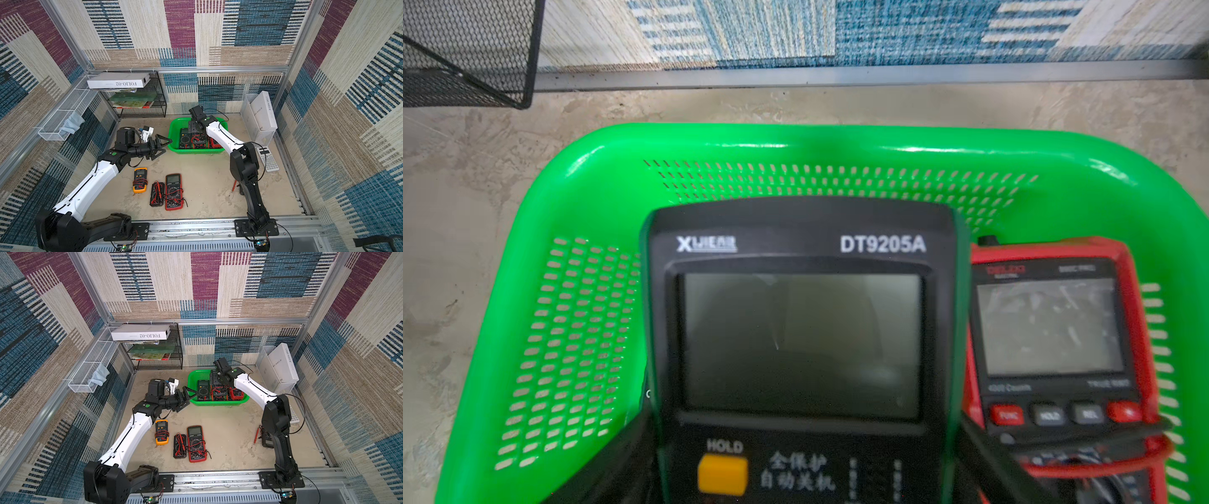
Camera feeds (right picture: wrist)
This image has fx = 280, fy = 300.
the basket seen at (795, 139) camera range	6.5 inches
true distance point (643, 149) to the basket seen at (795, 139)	3.9 inches
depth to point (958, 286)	2.7 inches
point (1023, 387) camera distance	4.7 inches
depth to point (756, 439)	2.9 inches
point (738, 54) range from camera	12.1 inches
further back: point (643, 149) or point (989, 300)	point (643, 149)
